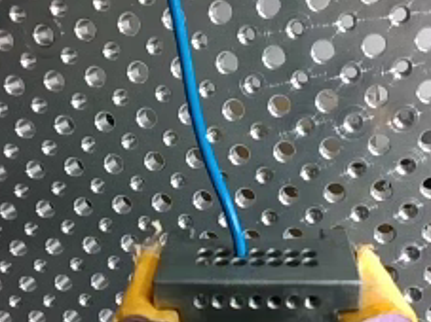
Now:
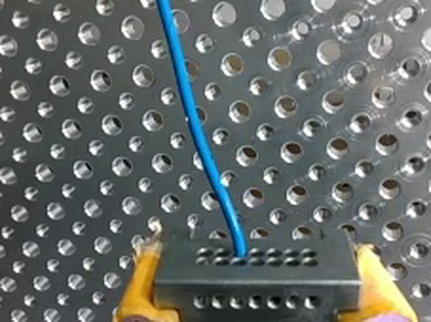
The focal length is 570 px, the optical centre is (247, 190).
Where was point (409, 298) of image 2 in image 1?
out of view
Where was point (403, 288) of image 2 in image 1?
out of view
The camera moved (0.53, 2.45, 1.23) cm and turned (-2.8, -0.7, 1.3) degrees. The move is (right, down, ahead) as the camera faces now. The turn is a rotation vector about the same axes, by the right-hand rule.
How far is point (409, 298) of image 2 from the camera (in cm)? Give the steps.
Match in image 1: out of view, so can't triangulate
Depth ≈ 26.3 cm
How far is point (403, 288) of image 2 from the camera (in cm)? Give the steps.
Match in image 1: out of view, so can't triangulate
Depth ≈ 26.2 cm
